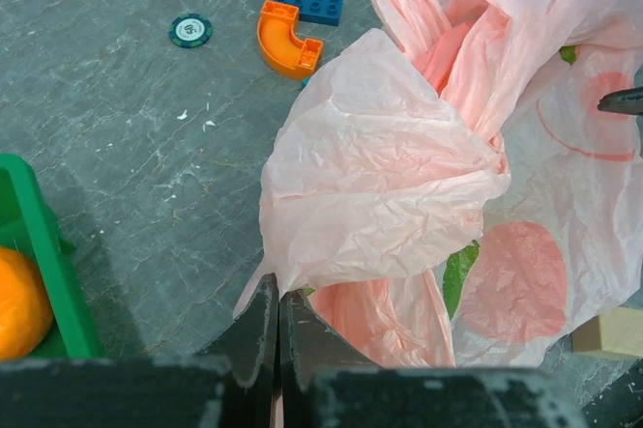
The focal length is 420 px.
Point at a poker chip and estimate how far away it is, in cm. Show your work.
Location: (189, 33)
Opposite edges: (169, 30), (212, 30)
Apparent size = 212 − 169 = 43 px
True size ≈ 3.9 cm
Distance = focal length × true size ÷ apparent size = 420 × 3.9 ÷ 43 = 38.1 cm
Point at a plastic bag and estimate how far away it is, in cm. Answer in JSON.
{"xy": [386, 171], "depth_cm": 13.3}
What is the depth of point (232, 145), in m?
0.35
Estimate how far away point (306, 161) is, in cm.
14.1
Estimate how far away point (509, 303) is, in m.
0.22
